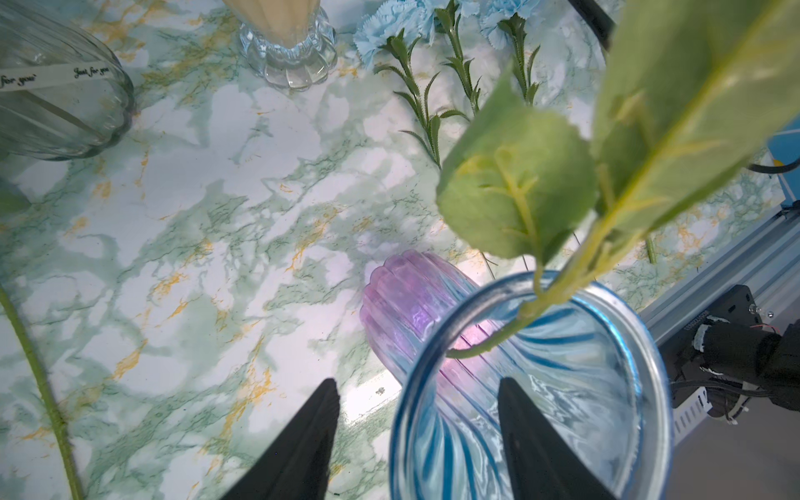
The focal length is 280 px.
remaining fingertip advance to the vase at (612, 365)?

0.7in

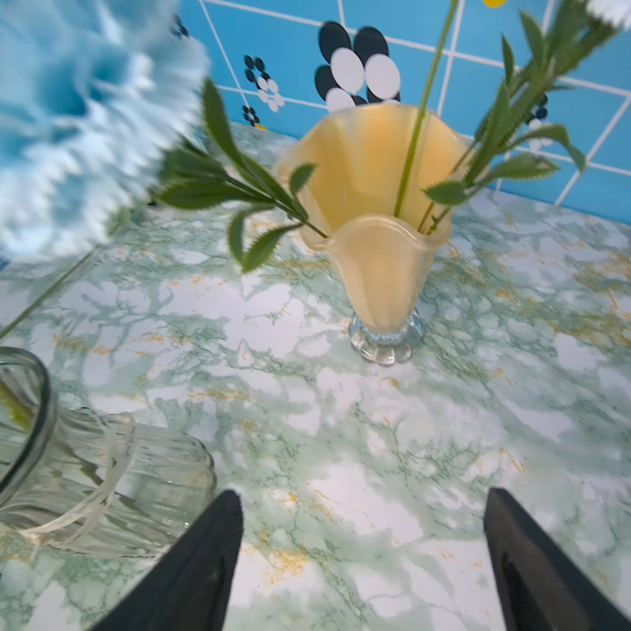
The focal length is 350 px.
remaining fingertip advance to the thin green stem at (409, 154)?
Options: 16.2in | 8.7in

8.7in

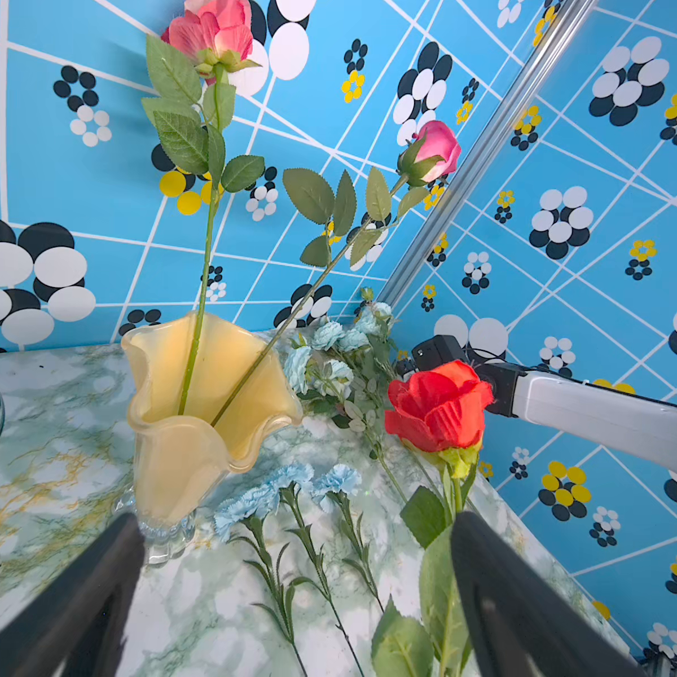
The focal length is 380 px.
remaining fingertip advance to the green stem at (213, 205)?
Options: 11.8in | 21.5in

11.8in

